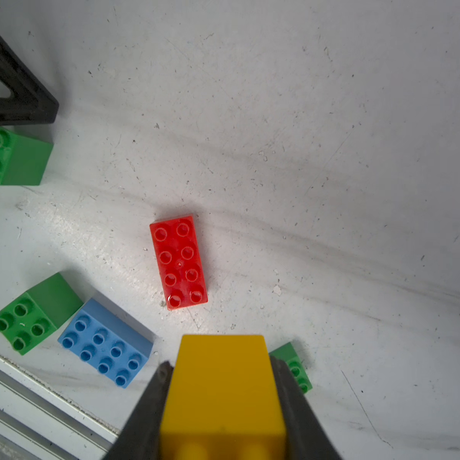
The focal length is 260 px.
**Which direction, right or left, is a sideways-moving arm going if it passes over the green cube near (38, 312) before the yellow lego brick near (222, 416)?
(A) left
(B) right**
B

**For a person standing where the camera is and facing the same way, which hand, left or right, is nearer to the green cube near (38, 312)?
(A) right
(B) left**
B

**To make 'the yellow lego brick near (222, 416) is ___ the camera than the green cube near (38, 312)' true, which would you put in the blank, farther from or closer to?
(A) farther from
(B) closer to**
B

